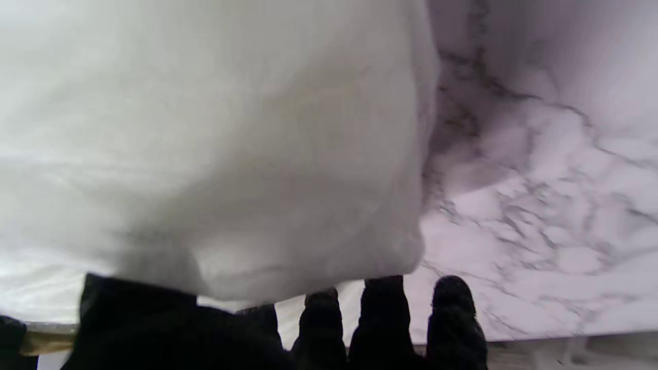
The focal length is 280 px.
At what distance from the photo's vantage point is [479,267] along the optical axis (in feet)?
0.829

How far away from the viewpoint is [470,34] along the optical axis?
11.9cm

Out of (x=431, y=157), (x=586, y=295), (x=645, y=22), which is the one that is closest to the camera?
(x=645, y=22)

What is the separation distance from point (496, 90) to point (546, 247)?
154mm

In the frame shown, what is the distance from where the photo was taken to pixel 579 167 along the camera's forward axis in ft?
0.526

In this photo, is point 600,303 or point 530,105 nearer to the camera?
point 530,105

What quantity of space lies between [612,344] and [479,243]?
0.303 meters

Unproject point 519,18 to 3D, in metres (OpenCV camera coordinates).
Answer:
(0.079, -0.072, 0.112)

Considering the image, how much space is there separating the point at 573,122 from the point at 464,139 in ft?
0.166

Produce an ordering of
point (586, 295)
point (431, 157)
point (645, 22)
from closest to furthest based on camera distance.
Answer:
point (645, 22)
point (431, 157)
point (586, 295)

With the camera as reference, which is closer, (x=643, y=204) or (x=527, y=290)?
(x=643, y=204)

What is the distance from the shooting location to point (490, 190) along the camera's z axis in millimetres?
183

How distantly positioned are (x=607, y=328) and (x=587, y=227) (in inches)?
8.58

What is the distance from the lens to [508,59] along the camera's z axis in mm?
124

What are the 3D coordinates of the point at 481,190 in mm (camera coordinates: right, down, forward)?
(104, -3, 184)

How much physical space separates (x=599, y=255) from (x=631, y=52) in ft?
0.562

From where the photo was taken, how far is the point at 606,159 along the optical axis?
15.3 centimetres

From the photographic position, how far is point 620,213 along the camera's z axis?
18.1 cm

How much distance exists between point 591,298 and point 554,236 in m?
0.126

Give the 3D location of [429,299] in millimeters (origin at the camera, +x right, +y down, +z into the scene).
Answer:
(117, 114, 309)

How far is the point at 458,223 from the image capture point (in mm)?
212

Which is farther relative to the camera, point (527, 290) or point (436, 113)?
point (527, 290)

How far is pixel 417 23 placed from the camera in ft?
0.341
